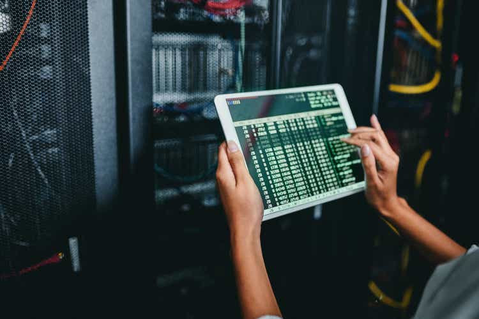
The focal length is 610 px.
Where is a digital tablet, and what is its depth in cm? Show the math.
Location: (294, 145)
Opposite edges: (226, 94), (355, 192)
Apparent size = √((355 − 226)² + (192 − 94)²) = 162 px
True size ≈ 27.0 cm
Depth = focal length × true size / apparent size = 610 × 27.0 / 162 = 101.7 cm
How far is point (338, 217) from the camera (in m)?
1.27
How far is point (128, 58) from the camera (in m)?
0.92
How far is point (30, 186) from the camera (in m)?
0.89
